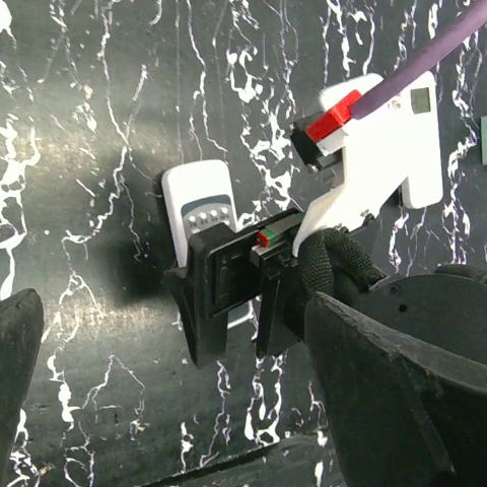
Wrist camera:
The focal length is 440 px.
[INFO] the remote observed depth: 331 mm
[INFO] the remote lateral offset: Right by 16 mm
